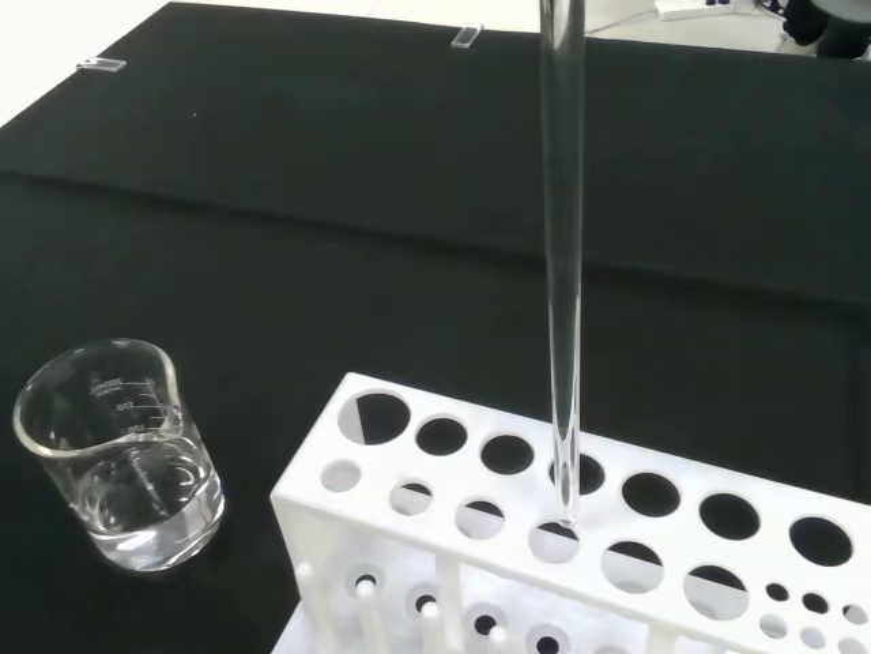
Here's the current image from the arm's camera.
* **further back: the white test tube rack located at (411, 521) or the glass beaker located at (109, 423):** The glass beaker.
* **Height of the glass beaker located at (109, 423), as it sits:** 9.7 cm.
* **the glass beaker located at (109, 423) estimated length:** 11.4 cm.
